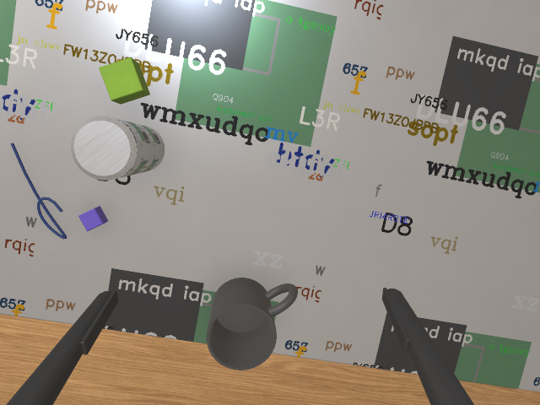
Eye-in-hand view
What's the camera's distance to the mug at (x=245, y=326)? Roughly is fine.
The mug at (x=245, y=326) appears at a camera distance of 490 mm.
What's the camera's distance to pixel (x=227, y=73)? Roughly is fine.
Pixel (x=227, y=73) appears at a camera distance of 452 mm.
What's the camera's distance to the can at (x=116, y=148)? Roughly is fine.
The can at (x=116, y=148) appears at a camera distance of 324 mm.
What's the camera's distance to pixel (x=327, y=369)? Roughly is fine.
Pixel (x=327, y=369) appears at a camera distance of 1263 mm.
What's the camera's distance to the cube at (x=124, y=81)? Roughly is fine.
The cube at (x=124, y=81) appears at a camera distance of 411 mm.
What's the camera's distance to the block at (x=93, y=218)? Roughly is fine.
The block at (x=93, y=218) appears at a camera distance of 442 mm.
distance from camera to pixel (x=396, y=118)? Roughly is fine.
From the look of it, pixel (x=396, y=118) is 474 mm from the camera.
